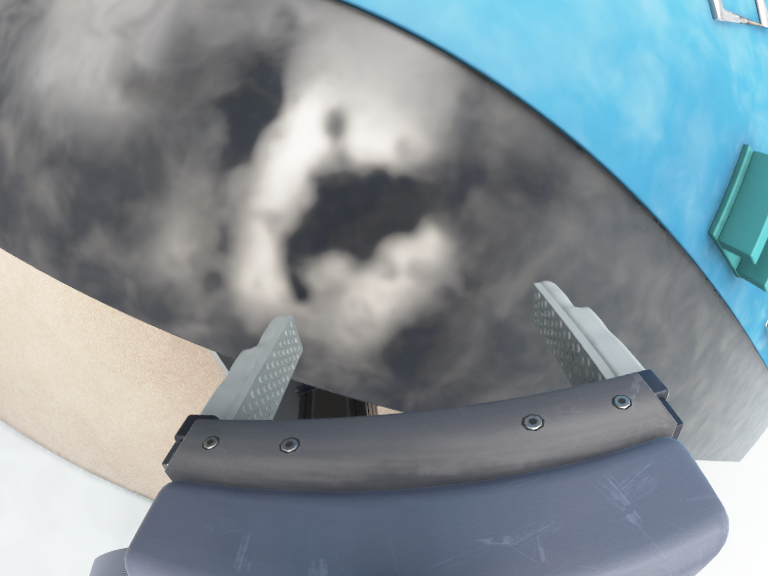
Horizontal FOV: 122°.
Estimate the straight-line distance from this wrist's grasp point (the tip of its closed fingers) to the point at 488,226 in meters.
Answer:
0.067

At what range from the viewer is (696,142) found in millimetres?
170

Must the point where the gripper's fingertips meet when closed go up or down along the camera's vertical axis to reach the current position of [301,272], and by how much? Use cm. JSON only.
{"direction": "up", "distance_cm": 2.2}

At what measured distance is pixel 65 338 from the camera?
96.2 cm

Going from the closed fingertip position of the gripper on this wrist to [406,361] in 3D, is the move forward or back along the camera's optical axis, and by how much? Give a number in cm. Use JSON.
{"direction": "forward", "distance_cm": 5.3}

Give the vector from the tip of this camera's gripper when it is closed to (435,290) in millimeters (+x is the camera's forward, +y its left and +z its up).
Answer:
(35, -15, 13)

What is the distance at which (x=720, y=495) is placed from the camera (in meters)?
0.638

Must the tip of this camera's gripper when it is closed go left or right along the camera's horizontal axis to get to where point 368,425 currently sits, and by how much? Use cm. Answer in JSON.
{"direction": "left", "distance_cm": 1.7}

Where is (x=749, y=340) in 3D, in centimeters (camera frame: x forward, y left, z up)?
(29.0, -46.9, -6.7)

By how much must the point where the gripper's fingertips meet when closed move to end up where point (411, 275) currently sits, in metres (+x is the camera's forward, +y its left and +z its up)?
(0.029, -0.001, 0.021)

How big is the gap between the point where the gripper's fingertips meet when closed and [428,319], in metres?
0.044

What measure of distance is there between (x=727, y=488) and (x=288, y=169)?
138.4 cm

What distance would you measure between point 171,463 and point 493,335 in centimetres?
19.1

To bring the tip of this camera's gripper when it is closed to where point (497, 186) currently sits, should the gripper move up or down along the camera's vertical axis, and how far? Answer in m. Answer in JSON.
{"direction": "up", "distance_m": 0.067}

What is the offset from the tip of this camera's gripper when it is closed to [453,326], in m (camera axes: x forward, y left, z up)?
(0.047, -0.027, -0.009)

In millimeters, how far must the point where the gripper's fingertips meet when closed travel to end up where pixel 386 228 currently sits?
49

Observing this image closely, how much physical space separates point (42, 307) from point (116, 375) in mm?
393

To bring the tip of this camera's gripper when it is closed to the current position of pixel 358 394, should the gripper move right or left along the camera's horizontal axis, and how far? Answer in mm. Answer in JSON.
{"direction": "left", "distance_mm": 30}

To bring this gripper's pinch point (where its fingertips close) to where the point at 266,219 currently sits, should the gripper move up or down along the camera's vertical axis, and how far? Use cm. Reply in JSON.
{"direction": "up", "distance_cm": 4.8}

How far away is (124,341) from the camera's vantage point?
1.000 m
